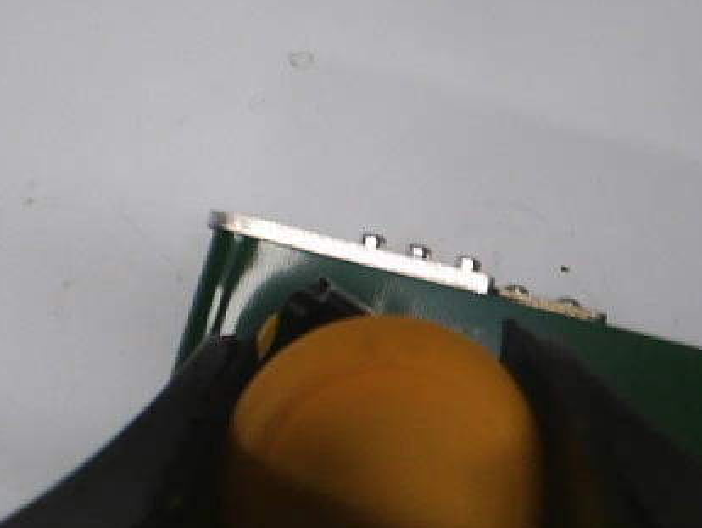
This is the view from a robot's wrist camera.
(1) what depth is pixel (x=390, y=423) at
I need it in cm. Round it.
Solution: About 10 cm.
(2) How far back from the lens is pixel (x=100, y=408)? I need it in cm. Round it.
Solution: Roughly 29 cm.
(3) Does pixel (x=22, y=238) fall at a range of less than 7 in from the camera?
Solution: Nope
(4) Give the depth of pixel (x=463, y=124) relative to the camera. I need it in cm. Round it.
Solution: It's 31 cm away.
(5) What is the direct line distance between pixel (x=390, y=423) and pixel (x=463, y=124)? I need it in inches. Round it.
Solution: Straight line: 9 in.
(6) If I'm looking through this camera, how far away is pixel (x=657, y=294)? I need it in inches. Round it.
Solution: That's 12 in.
